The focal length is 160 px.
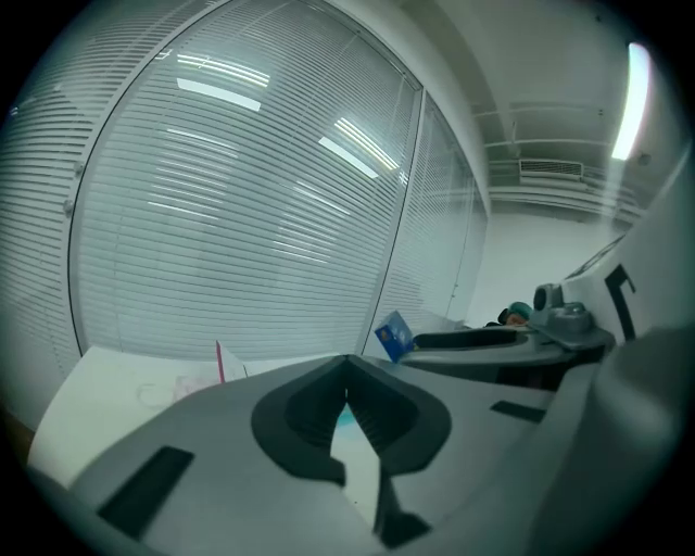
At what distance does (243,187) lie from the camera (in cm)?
35.0

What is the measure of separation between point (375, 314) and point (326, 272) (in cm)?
32.0

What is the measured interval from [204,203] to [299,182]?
0.262 m

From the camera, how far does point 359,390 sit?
3.34 inches

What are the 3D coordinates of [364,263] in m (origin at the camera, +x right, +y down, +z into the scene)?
(0.073, -0.056, 0.661)

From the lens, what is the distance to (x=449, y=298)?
135.3cm

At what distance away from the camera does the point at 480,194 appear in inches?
58.84

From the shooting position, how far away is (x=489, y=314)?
6.025ft

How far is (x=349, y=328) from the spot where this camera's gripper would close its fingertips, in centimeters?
61.0

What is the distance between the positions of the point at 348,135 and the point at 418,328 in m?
1.189

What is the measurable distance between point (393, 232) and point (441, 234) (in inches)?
21.54

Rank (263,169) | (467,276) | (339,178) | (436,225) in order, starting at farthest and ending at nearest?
(467,276) > (436,225) > (339,178) > (263,169)

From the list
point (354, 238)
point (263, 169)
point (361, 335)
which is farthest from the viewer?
point (361, 335)

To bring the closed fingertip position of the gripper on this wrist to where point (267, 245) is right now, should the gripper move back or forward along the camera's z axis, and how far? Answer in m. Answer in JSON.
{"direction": "forward", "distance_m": 0.316}

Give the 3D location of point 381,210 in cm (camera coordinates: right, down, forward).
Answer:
(14.8, -28.0, 64.7)

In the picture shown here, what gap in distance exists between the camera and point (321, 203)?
49.1 cm

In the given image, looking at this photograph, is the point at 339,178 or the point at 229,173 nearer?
the point at 229,173

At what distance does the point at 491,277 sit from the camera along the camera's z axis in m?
1.893

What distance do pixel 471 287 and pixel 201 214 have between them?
8.481ft

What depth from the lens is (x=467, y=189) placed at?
4.049 ft

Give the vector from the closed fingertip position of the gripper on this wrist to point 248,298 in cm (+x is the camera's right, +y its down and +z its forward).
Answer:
(-28.6, 0.7, 31.1)

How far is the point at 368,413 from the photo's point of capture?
76mm

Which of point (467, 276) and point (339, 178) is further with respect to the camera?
point (467, 276)

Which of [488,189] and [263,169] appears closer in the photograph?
[263,169]

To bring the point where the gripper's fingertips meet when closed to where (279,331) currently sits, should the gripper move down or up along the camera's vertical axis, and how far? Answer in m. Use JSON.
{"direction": "down", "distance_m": 0.127}

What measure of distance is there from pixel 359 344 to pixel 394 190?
734mm

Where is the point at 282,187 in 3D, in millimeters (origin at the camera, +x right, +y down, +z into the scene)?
(-178, -252, 409)
